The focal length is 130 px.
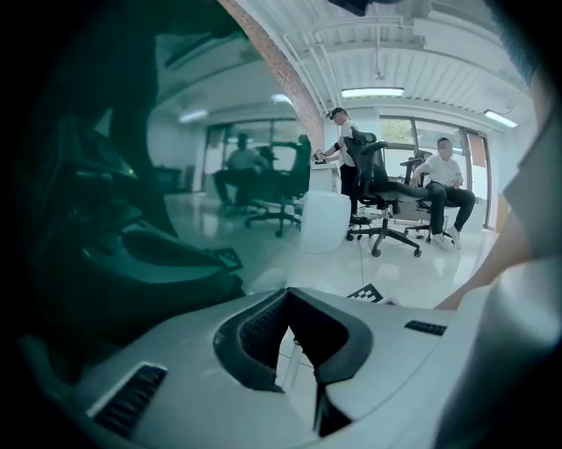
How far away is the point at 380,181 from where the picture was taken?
113.9 cm

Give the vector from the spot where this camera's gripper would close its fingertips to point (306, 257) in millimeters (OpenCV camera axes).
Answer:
(154, 202, 779)

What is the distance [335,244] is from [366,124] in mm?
3246

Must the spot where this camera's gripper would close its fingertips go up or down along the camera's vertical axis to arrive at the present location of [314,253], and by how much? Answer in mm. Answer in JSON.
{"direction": "down", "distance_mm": 185}

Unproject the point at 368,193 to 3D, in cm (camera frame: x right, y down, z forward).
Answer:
(66.1, -21.1, 90.8)

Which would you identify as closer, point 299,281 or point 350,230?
point 299,281

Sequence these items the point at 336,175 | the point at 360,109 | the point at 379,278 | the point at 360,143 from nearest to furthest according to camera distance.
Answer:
the point at 379,278 → the point at 360,143 → the point at 336,175 → the point at 360,109

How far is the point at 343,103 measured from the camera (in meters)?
2.428

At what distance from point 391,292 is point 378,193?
69.5cm

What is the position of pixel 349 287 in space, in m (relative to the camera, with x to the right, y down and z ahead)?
(0.315, 0.314, 0.543)

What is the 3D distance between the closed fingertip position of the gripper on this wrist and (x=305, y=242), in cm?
83.4

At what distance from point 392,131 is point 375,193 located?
314.7 cm

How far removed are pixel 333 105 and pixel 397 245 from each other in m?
3.460

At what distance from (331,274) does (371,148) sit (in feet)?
2.958

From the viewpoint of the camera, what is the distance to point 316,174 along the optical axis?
1.484m

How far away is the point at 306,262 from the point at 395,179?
3291 millimetres

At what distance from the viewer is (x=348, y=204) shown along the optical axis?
88.0 centimetres

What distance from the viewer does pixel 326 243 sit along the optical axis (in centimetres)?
91.6

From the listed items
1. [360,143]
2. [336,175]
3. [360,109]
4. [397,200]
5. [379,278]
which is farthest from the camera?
[360,109]

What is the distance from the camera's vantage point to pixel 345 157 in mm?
1320

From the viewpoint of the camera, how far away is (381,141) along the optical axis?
27.10 inches

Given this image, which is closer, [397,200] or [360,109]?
[397,200]

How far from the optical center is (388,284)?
51.6cm

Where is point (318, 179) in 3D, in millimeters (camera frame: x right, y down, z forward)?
(417, -485, 1483)

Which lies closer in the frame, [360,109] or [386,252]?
[386,252]

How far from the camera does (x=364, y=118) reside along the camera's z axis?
2.364 meters
